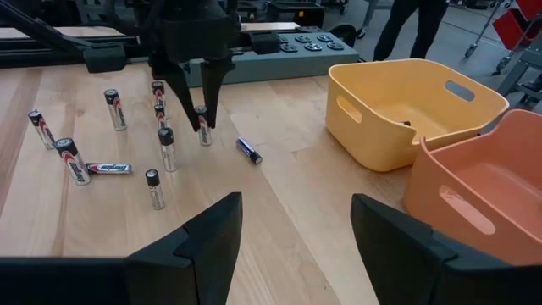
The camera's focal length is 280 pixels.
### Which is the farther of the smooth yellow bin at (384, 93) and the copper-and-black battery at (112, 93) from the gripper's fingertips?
The smooth yellow bin.

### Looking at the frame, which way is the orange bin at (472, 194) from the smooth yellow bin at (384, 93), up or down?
Down.

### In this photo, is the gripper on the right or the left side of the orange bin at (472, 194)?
Left.

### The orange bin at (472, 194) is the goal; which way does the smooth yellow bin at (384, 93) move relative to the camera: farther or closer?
Closer.

